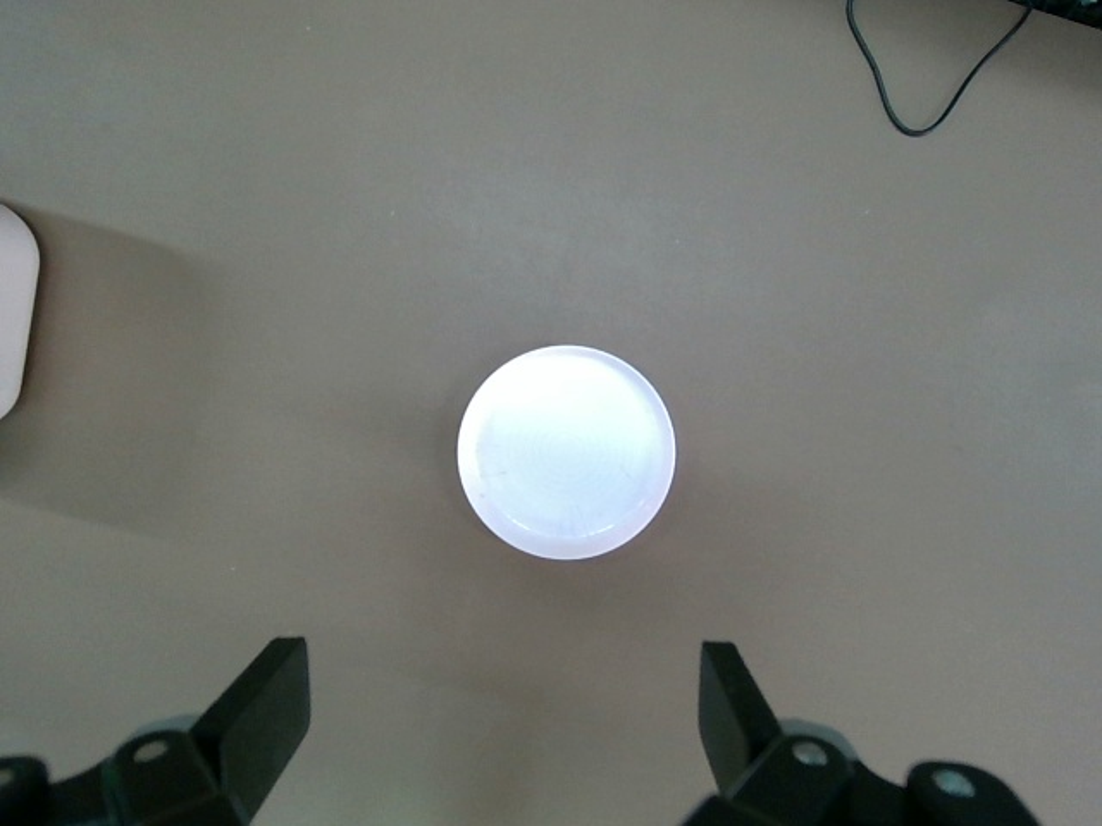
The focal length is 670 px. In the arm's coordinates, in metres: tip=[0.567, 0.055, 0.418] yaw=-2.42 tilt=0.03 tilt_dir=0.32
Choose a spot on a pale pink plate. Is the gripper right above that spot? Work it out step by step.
Pale pink plate: at (567, 453)
Spot straight below the gripper: (550, 434)
Offset right in the image ~ 0.016 m
Offset up in the image ~ -0.017 m
Image right, in the arm's axes = (cos(yaw), sin(yaw)) = (cos(-2.42), sin(-2.42)) = (-0.751, -0.661)
Image up, in the arm's axes = (-sin(yaw), cos(yaw)) = (0.661, -0.751)
Move = offset right * image right + offset up * image up = 0.016 * (-0.751, -0.661) + (-0.017) * (0.661, -0.751) = (-0.023, 0.002) m
Goal = tip + move = (0.567, 0.055) + (-0.023, 0.002) = (0.544, 0.057) m
Distance to move = sqrt((-0.023)**2 + 0.002**2) = 0.023 m
Lined up (within 0.02 m)? 0.023 >= 0.02, so no
